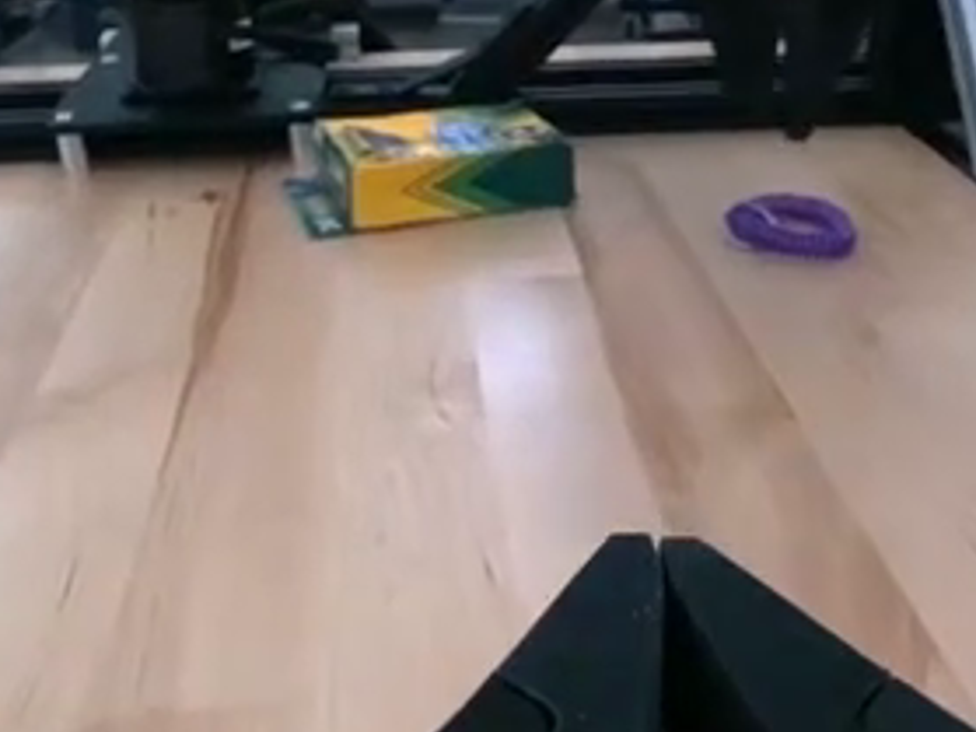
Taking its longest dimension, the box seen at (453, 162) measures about 0.127 meters.
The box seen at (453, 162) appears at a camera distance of 0.466 meters.
